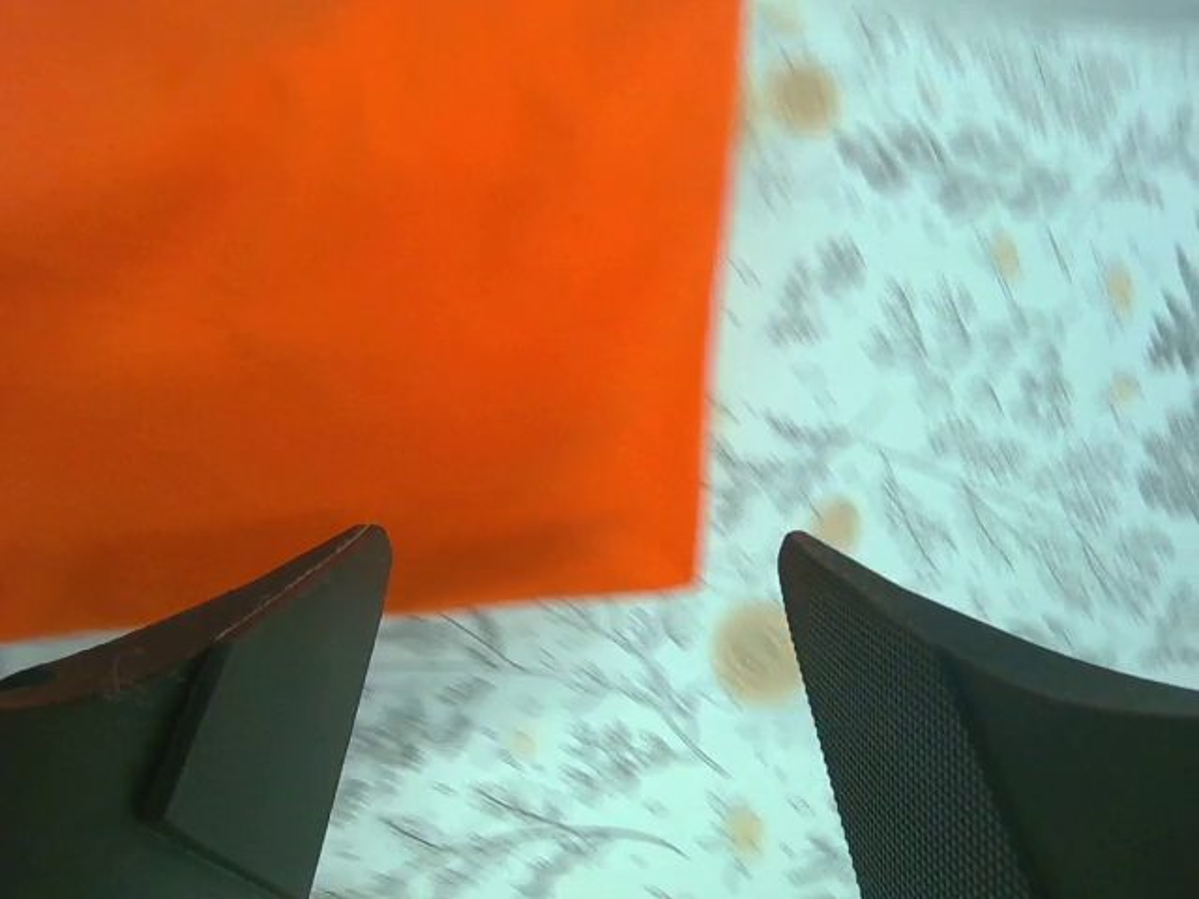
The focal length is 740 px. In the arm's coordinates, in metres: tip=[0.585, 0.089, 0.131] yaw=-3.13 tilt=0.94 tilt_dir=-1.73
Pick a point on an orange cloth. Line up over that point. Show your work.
Orange cloth: pixel (351, 261)
Where the gripper would land: (519, 525)
Gap right in the picture ≈ -0.051 m
Gap up in the picture ≈ 0.076 m
Picture right, in the arm's axes = (cos(yaw), sin(yaw)) = (cos(-3.13), sin(-3.13)) = (-1.000, -0.012)
Picture up, in the arm's axes = (-sin(yaw), cos(yaw)) = (0.012, -1.000)
Move = gap right * picture right + gap up * picture up = -0.051 * (-1.000, -0.012) + 0.076 * (0.012, -1.000) = (0.052, -0.075) m
Target = tip + move = (0.585, 0.089) + (0.052, -0.075) = (0.637, 0.014) m
Distance to move = sqrt(0.052^2 + (-0.075)^2) = 0.091 m
Lined up before the move (within 0.02 m)? 0.091 >= 0.02, so no
